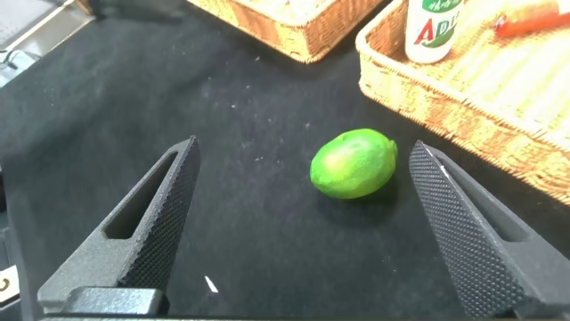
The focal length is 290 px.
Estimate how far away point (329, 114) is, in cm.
35.8
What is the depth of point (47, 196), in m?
0.43
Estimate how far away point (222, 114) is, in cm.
41.2
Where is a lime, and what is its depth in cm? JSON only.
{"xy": [354, 163], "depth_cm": 25.6}
